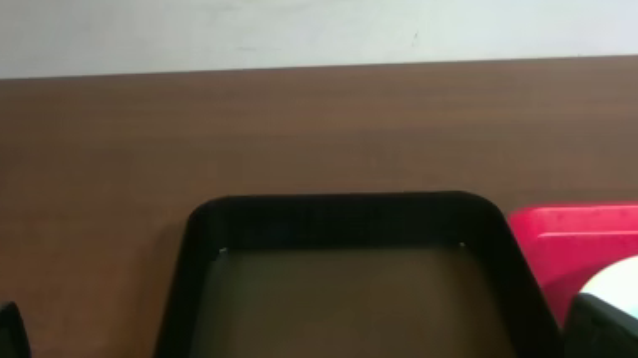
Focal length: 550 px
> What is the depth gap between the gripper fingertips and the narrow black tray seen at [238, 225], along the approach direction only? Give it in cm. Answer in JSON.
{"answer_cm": 22.2}
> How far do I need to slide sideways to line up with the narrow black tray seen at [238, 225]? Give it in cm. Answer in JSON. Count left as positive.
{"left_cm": 4.0}
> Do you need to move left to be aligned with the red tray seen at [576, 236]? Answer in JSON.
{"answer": false}
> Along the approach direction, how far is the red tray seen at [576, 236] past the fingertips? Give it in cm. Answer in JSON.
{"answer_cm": 22.4}
